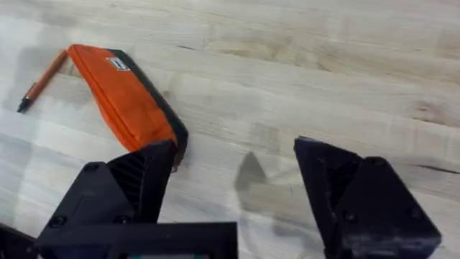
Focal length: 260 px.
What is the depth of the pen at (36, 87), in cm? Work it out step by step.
Actual size ≈ 14.4 cm
Edge pixels: (18, 111), (65, 50)
Size in pixels = √((65 − 18)² + (111 − 50)²) = 77 px
Depth = focal length × actual size / size in pixels = 260 × 14.4 / 77 = 48.6 cm
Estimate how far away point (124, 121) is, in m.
0.344
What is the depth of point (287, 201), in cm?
37.2
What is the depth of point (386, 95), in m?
0.364
